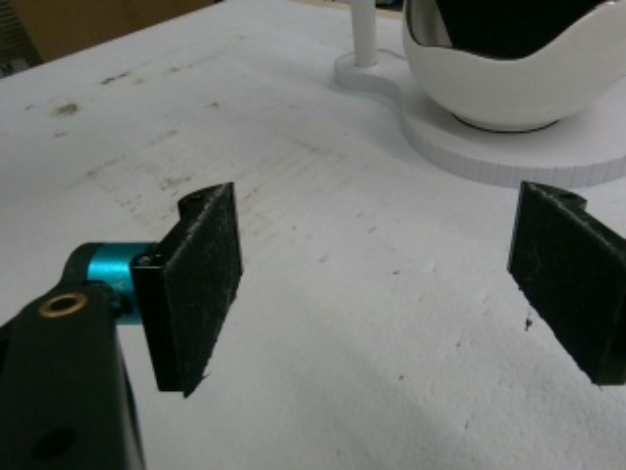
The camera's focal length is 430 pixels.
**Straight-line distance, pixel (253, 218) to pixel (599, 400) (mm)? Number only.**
188

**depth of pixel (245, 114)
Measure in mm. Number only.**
358

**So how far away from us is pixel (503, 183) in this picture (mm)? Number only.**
236

